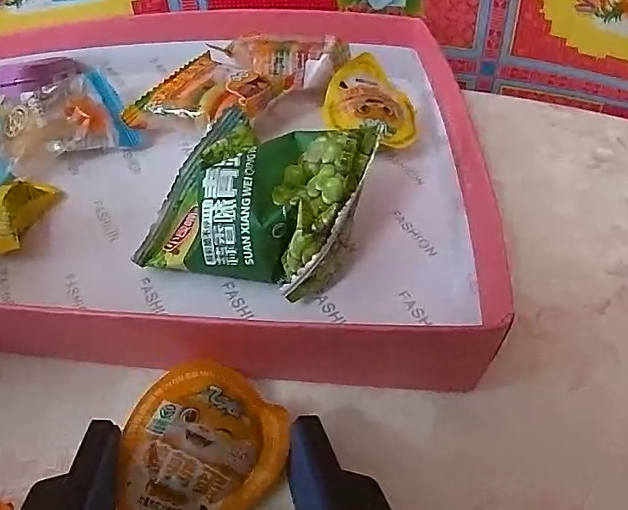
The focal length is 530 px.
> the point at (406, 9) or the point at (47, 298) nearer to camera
the point at (47, 298)
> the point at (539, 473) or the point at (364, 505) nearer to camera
the point at (364, 505)
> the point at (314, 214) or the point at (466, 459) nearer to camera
the point at (466, 459)
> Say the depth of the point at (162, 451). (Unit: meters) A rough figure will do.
0.11 m
